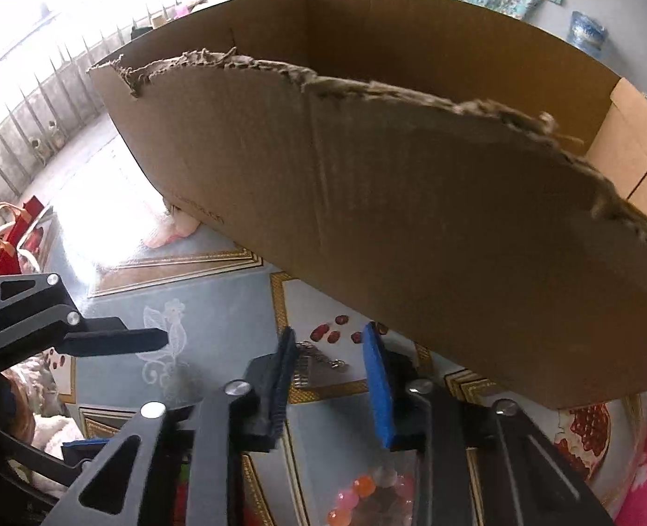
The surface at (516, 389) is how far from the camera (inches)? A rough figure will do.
4 in
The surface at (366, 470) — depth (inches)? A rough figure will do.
4 in
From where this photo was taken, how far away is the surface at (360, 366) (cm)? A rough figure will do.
12 cm
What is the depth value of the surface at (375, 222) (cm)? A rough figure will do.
7 cm
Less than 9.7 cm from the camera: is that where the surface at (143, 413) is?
yes
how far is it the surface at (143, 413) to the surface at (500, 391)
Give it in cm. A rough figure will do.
15 cm
